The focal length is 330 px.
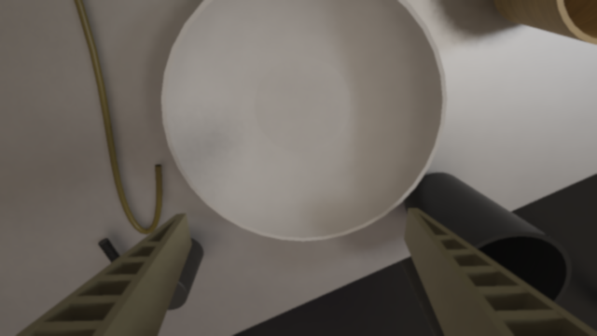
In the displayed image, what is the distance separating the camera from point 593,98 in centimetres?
27.9

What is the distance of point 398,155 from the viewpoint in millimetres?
265

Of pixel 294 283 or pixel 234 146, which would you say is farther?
pixel 294 283

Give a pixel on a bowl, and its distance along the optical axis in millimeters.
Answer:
[303, 111], 275 millimeters

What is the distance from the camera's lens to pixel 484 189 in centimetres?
31.1

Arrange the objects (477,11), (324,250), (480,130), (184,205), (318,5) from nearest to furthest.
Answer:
(318,5) < (477,11) < (480,130) < (184,205) < (324,250)

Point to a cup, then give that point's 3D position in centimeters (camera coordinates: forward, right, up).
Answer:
[493, 225], at (20.5, 12.0, -3.5)

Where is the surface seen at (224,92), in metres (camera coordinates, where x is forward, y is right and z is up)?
(0.260, -0.058, 0.058)

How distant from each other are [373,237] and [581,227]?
154.1cm

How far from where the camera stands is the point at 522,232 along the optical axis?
7.65 inches

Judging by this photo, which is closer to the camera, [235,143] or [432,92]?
[432,92]

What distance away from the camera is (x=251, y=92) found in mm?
267

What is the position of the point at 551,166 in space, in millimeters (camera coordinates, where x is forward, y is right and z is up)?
(303, 230, 1)

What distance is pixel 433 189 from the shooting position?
275 millimetres

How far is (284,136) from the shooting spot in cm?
28.3

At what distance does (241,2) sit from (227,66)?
0.05 m

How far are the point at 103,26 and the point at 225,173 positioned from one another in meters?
0.14

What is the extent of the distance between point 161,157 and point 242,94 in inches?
3.64

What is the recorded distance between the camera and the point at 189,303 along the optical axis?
1.174 feet
